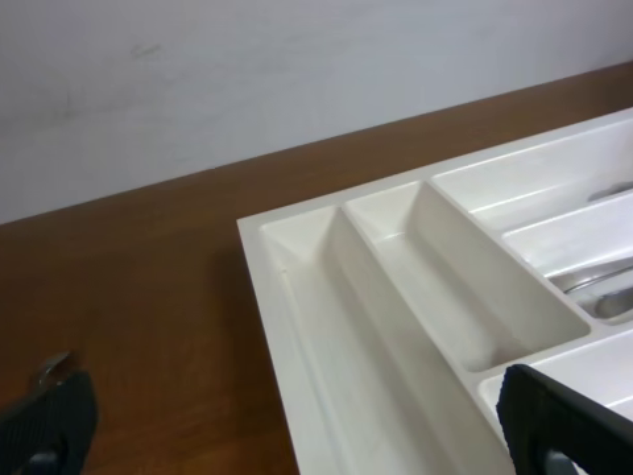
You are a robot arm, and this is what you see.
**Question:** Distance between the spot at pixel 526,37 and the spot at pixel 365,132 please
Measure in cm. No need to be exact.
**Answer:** About 27 cm

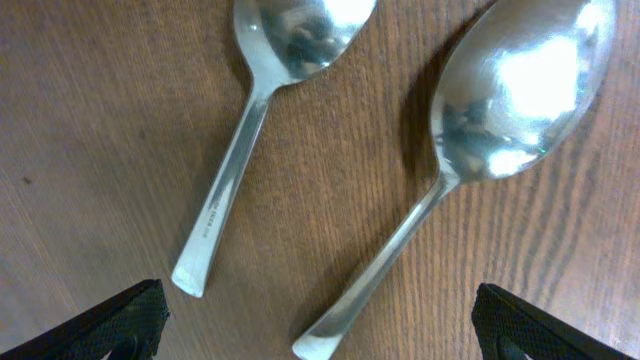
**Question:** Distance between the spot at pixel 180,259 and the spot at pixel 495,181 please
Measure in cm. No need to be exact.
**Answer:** About 14 cm

